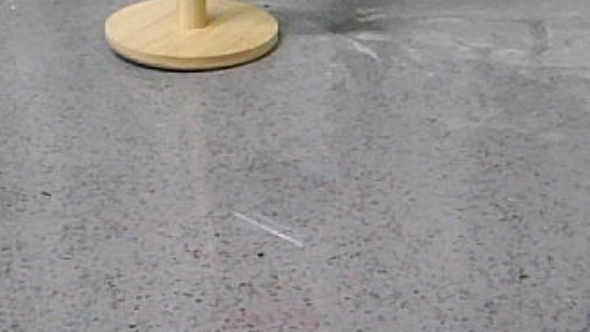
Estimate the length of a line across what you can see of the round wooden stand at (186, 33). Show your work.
Actual size ≈ 12.3 cm
Edge pixels: (106, 33), (276, 33)
Apparent size = 276 − 106 = 170 px
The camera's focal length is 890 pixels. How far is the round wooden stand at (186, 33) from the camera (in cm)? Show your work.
Depth = focal length × actual size ÷ apparent size = 890 × 12.3 ÷ 170 = 64.4 cm
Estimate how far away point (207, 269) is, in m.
0.396
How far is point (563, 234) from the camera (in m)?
0.417
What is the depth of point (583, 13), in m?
0.707
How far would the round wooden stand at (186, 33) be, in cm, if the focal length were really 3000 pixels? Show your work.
Depth = focal length × actual size ÷ apparent size = 3000 × 12.3 ÷ 170 = 217.1 cm
